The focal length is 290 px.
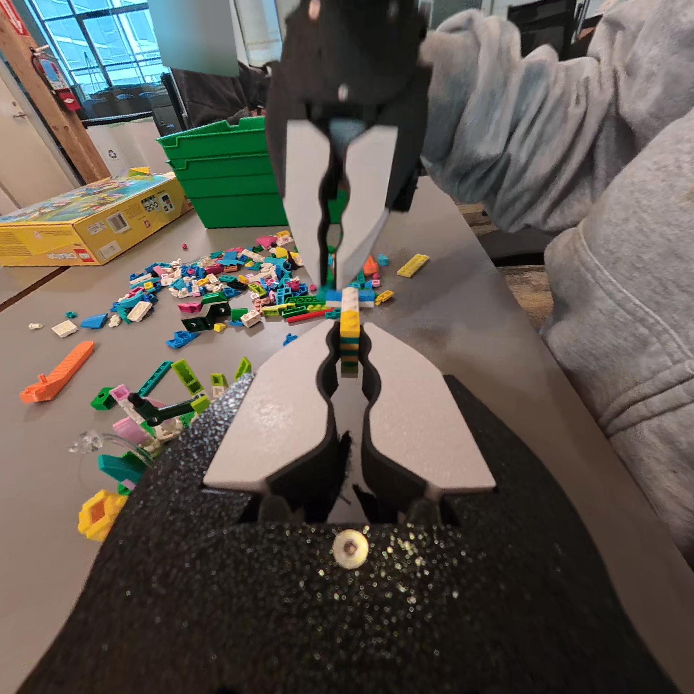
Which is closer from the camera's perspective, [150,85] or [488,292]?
[488,292]

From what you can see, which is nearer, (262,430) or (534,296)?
(262,430)

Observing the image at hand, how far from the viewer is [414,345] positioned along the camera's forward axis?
24.2 cm

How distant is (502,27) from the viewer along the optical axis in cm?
19.4

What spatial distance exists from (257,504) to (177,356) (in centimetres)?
24.0

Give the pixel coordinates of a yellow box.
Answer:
(86,225)

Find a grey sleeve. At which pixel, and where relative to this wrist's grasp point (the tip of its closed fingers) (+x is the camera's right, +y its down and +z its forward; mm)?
[544,131], offset (151, -156, 79)

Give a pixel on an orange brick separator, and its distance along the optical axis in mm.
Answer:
[56, 375], 245 mm

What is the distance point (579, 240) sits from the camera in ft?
0.612

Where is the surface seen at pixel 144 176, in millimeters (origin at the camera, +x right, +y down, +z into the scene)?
(-391, -328, 562)

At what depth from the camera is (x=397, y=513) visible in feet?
0.495

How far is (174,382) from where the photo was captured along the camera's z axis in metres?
0.237

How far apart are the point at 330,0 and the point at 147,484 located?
22.6 cm

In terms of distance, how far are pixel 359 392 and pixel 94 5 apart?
22.227 feet

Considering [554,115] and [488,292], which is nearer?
[554,115]

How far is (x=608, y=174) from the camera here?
0.235 metres

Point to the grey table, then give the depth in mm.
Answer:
(469, 323), 256 mm

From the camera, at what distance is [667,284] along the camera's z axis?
0.135 m

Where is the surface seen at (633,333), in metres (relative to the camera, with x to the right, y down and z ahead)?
(0.148, -0.007, 0.150)

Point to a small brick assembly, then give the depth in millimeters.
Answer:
(350, 323), 121 millimeters

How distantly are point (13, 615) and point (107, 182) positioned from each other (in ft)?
2.200

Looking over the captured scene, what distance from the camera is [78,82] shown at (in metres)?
4.120
